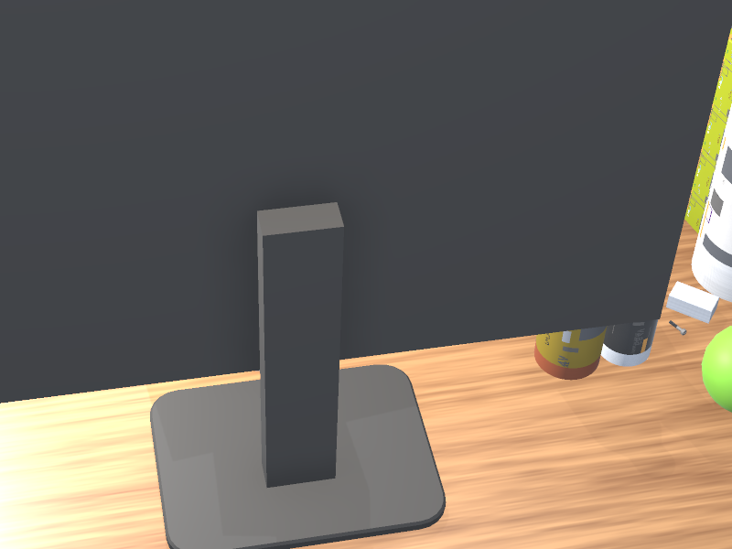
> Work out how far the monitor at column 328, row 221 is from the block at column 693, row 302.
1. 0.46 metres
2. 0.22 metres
1
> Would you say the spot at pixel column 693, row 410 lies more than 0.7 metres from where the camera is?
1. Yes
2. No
1
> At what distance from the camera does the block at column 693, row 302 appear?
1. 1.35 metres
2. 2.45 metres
1
